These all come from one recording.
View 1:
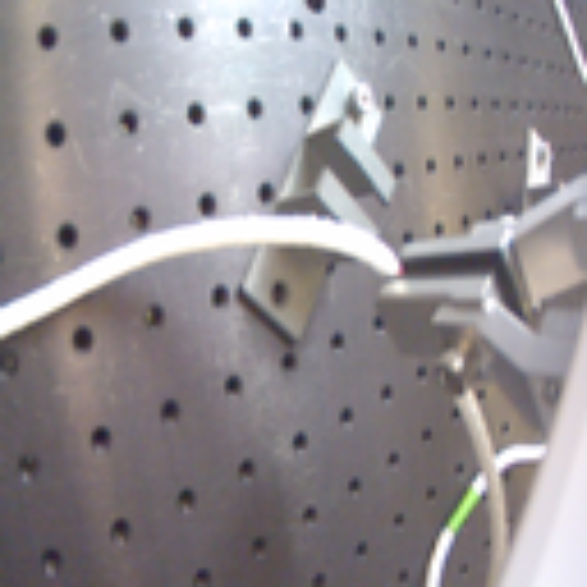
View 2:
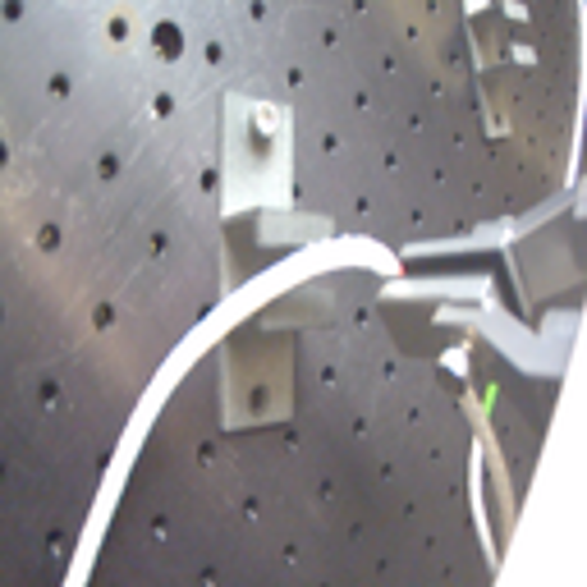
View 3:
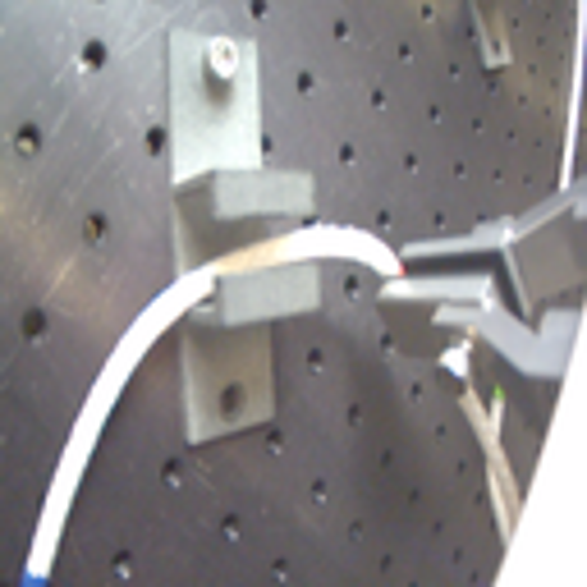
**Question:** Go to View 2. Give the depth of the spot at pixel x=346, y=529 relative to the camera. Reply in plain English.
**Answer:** That's 0.193 metres.

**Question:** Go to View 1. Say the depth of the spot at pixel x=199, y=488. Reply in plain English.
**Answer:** It's roughly 0.159 metres from the lens.

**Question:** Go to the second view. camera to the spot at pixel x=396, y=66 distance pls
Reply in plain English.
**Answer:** I'd estimate 0.211 metres.

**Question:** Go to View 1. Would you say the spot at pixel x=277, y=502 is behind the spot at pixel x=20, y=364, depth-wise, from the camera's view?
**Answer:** Yep.

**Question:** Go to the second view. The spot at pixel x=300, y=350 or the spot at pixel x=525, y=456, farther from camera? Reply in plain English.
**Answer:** The spot at pixel x=525, y=456, I'd say.

